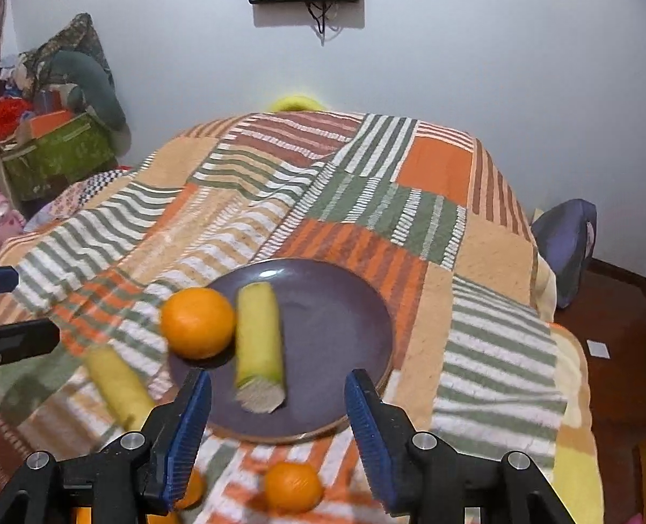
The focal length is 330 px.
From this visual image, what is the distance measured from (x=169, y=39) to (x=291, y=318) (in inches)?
55.75

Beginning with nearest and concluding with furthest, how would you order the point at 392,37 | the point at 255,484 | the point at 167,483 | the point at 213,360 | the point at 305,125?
1. the point at 167,483
2. the point at 255,484
3. the point at 213,360
4. the point at 305,125
5. the point at 392,37

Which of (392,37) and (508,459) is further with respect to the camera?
(392,37)

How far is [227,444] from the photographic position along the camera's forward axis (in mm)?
201

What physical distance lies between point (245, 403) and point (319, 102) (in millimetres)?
1238

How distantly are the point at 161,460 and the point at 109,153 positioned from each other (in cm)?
179.8

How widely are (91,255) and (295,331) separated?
29.5 cm

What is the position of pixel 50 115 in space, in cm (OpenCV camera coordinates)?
(-114.0, -70.0, 98.2)

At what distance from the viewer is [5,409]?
16.7 cm

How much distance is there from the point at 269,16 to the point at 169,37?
445 millimetres

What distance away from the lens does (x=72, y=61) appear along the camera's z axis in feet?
3.226

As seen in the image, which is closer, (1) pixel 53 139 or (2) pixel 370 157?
(2) pixel 370 157

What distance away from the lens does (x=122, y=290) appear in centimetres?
32.3

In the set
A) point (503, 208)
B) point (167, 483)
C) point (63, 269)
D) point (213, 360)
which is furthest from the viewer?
point (503, 208)

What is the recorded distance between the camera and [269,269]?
0.335m

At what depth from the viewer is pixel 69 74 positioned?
1.005 metres

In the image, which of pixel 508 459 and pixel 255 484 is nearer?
pixel 508 459

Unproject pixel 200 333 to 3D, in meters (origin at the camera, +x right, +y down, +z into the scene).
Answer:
(-0.094, 0.055, 0.238)

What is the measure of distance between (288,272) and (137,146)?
1546mm

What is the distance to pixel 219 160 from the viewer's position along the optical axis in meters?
0.499

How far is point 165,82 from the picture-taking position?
1212 millimetres

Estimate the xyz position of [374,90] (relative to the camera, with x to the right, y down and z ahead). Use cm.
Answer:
(21.5, -65.6, 114.7)

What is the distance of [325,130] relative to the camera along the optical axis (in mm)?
574
